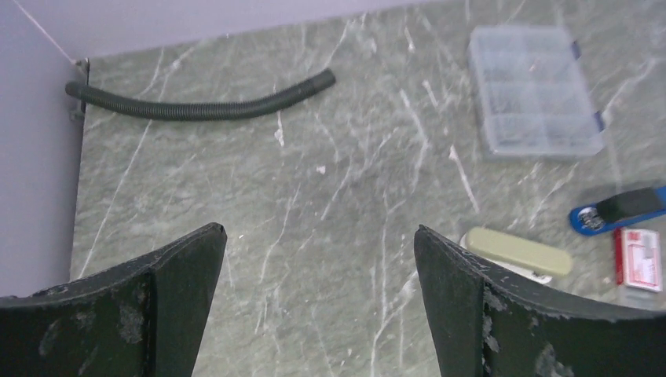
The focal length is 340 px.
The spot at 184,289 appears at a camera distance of 10.9 centimeters.
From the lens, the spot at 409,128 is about 47.3 centimeters away.
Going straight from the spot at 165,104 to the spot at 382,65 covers 32.1 centimeters.
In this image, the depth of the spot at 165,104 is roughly 47.3 centimeters.
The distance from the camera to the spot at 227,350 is 37.1 centimeters.
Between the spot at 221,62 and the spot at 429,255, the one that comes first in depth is the spot at 429,255.
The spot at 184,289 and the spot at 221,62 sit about 49.1 centimeters from each other.
